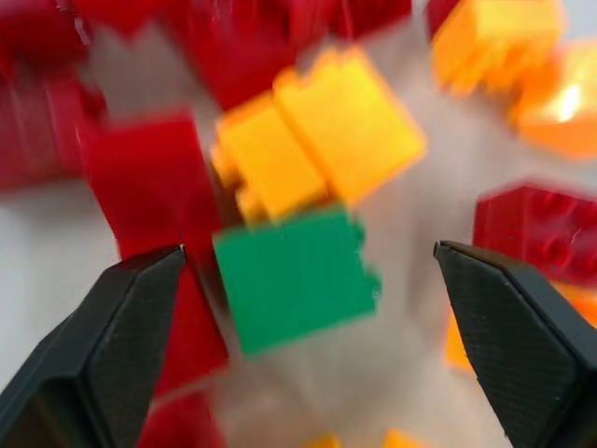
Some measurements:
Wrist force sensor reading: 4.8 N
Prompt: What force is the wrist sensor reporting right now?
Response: The wrist sensor is reporting 4.8 N.

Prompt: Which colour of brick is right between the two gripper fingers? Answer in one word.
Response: Green

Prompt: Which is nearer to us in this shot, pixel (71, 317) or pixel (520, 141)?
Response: Pixel (71, 317).

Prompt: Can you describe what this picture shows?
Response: A close-up, slightly blurry view of red, yellow-orange and green toy bricks scattered on a light surface, with two dark gripper fingers reaching in from the sides.

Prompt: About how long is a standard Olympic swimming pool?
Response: 50 metres

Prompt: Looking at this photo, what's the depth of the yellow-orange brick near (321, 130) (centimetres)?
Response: 10.5 centimetres.

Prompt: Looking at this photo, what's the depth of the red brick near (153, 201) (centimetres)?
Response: 10.3 centimetres.

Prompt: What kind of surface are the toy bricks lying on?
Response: A plain, light greyish surface

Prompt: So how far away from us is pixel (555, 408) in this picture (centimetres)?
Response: 6.0 centimetres.

